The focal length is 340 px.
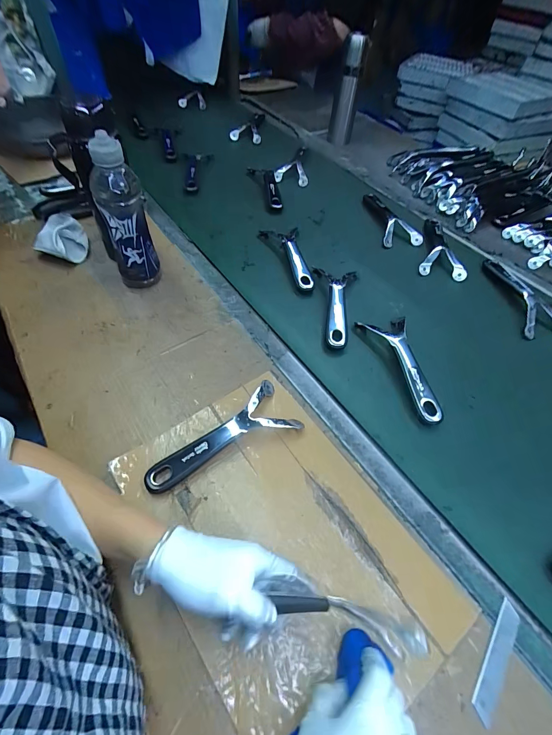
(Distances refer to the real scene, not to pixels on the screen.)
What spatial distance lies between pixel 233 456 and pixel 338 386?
18.1 centimetres

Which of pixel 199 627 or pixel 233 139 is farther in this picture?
pixel 233 139

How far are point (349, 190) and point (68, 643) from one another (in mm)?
973

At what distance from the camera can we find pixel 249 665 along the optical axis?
31.2cm

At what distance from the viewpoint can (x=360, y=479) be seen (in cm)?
41.8

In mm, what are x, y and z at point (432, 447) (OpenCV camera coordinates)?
(204, 105, 439)

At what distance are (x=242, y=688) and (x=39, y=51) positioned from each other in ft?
4.626

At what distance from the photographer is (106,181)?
468mm

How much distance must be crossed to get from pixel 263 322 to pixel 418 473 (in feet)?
1.054

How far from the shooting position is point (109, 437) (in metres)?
0.444

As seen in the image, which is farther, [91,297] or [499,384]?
[91,297]

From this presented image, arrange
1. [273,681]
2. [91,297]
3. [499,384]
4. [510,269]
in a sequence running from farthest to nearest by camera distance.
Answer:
[510,269] → [91,297] → [499,384] → [273,681]

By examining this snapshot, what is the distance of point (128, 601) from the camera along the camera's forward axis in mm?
339

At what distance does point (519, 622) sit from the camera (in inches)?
13.37

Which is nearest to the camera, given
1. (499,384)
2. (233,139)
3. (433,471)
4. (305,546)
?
(305,546)

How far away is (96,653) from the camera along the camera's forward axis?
0.227 meters

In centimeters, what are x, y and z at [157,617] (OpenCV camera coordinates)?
(-11.7, 24.8, 33.4)

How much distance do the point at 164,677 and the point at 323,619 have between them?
15.4cm

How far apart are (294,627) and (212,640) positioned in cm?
7.9

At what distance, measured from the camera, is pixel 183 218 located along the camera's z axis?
0.744 meters

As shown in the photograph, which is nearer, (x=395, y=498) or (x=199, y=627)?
(x=199, y=627)

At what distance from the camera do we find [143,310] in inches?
22.50

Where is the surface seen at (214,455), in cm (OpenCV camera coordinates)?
(-7.6, 10.9, 41.9)
